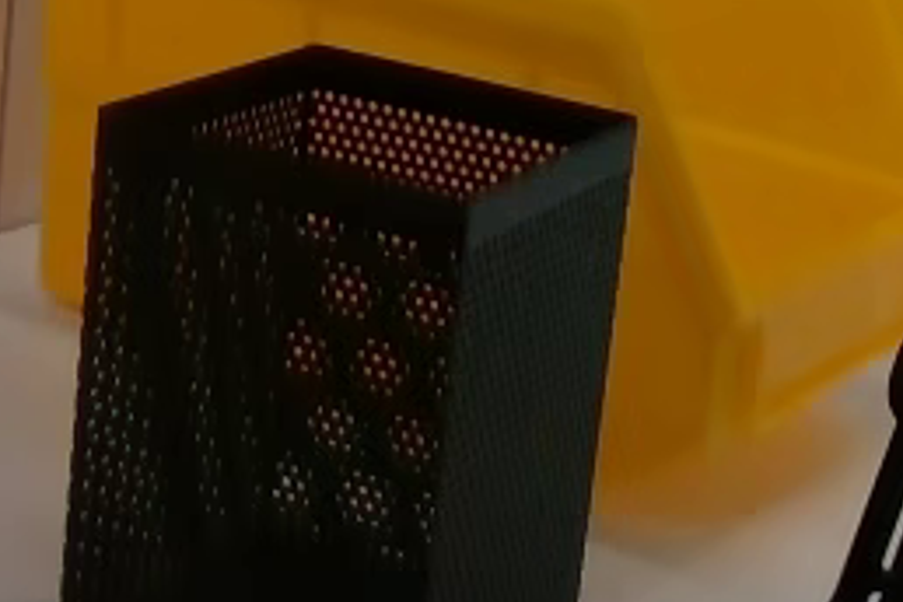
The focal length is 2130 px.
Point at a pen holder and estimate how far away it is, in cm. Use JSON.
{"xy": [330, 414], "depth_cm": 34.6}
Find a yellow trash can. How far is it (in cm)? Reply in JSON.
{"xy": [540, 15], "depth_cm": 45.7}
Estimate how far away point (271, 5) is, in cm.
49.9
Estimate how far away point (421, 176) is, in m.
0.412
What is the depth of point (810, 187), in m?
0.568
